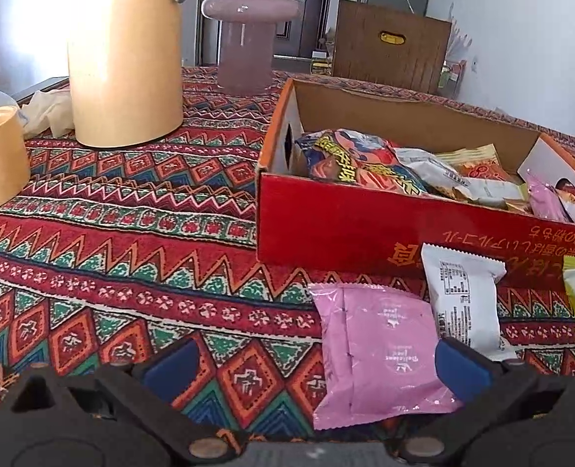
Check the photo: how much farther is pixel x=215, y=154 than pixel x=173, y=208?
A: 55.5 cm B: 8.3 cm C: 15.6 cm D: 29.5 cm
B: 8.3 cm
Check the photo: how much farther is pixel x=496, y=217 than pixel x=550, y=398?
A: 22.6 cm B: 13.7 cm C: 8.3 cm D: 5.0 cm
B: 13.7 cm
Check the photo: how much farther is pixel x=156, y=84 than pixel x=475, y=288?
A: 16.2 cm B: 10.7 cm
A: 16.2 cm
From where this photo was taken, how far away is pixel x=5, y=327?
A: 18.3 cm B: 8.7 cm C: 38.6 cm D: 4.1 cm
A: 18.3 cm
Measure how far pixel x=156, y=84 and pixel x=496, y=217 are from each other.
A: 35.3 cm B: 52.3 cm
A: 35.3 cm
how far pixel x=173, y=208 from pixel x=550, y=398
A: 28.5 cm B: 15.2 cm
A: 28.5 cm
